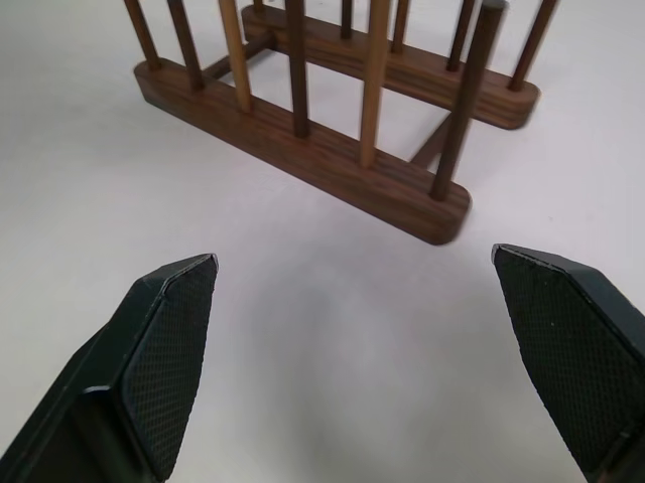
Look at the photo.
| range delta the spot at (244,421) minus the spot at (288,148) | -7 centimeters |
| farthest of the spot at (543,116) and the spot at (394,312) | The spot at (543,116) |
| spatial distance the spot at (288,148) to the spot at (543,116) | 15 centimeters |
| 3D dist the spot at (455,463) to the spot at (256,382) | 7 centimeters |
